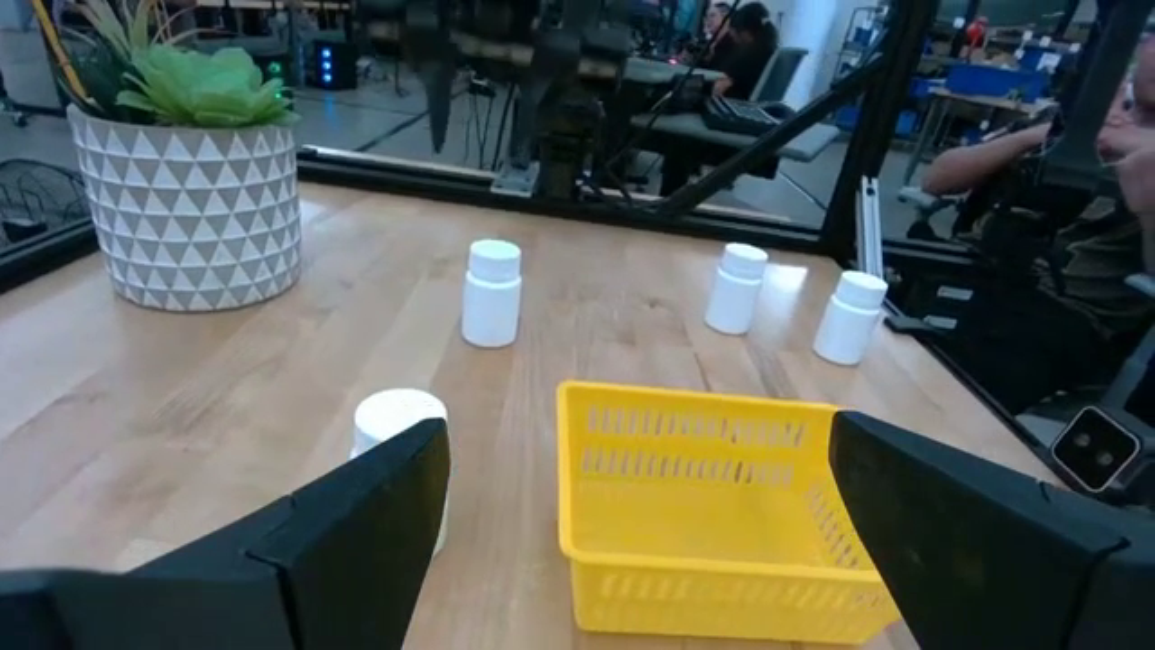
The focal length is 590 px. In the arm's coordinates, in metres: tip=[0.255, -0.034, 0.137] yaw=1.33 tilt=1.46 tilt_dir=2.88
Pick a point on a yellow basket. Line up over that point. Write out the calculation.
Yellow basket: at (672, 566)
Going straight down, the gripper lands: below the image
Error right in the image ≈ 0.038 m
Error up in the image ≈ 0.059 m
Image right, in the arm's axes = (cos(yaw), sin(yaw)) = (cos(1.33), sin(1.33)) = (0.238, 0.971)
Image up, in the arm's axes = (-sin(yaw), cos(yaw)) = (-0.971, 0.238)
Move = error right × image right + error up × image up = 0.038 × (0.238, 0.971) + 0.059 × (-0.971, 0.238) = (-0.048, 0.051) m
New position = tip + move = (0.255, -0.034) + (-0.048, 0.051) = (0.207, 0.017) m
Length of the move = √((-0.048)² + 0.051²) = 0.070 m
Already lined up (within 0.02 m)? 0.070 ≥ 0.02, so no
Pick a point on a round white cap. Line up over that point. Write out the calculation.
Round white cap: at (495, 255)
Going straight down, the gripper lands: below the image
Error right in the image ≈ -0.058 m
Error up in the image ≈ 0.286 m
Image right, in the arm's axes = (cos(yaw), sin(yaw)) = (cos(1.33), sin(1.33)) = (0.238, 0.971)
Image up, in the arm's axes = (-sin(yaw), cos(yaw)) = (-0.971, 0.238)
Move = error right × image right + error up × image up = -0.058 × (0.238, 0.971) + 0.286 × (-0.971, 0.238) = (-0.292, 0.012) m
New position = tip + move = (0.255, -0.034) + (-0.292, 0.012) = (-0.037, -0.022) m
Length of the move = √((-0.292)² + 0.012²) = 0.292 m
Already lined up (within 0.02 m)? 0.292 ≥ 0.02, so no
